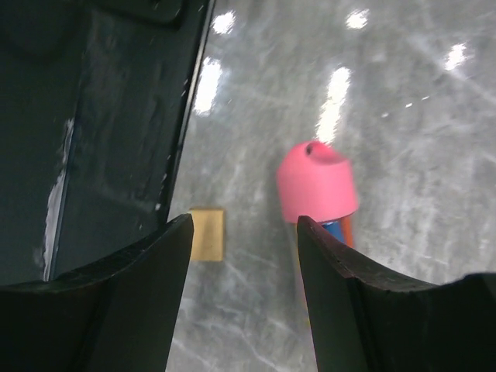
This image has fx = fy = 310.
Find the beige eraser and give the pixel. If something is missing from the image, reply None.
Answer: 207,232
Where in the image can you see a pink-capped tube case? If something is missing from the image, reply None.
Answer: 317,181
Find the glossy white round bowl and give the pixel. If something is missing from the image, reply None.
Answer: None
